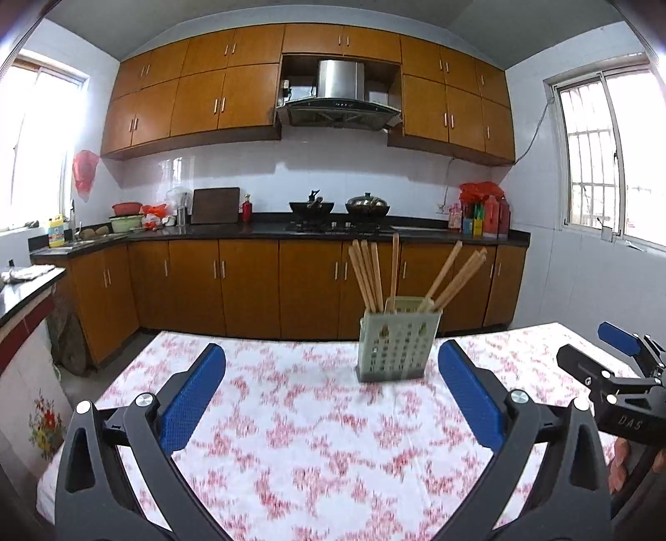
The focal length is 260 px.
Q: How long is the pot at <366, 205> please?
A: Around 11.6 inches.
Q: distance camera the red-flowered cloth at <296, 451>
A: Around 10.7 inches.
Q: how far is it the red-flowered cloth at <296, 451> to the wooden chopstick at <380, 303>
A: Around 9.7 inches.
